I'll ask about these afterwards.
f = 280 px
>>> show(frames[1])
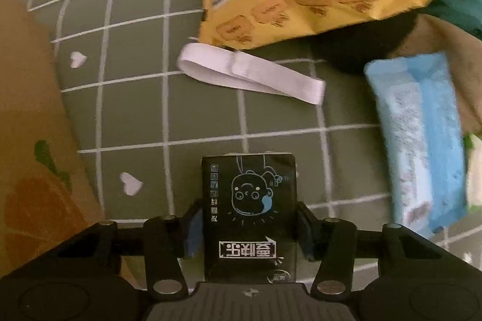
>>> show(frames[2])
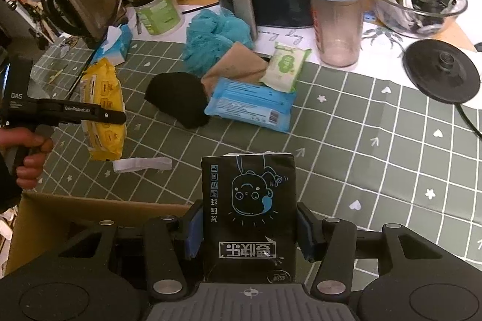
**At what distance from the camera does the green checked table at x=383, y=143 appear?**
around 34.6 cm

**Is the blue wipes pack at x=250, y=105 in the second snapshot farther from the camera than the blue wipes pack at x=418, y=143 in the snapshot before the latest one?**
yes

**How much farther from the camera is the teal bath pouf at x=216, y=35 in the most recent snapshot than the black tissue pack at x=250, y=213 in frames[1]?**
28.2 cm

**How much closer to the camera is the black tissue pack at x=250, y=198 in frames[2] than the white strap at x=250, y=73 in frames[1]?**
2.9 cm

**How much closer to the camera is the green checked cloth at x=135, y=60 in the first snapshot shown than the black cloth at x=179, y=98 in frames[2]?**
24.5 cm

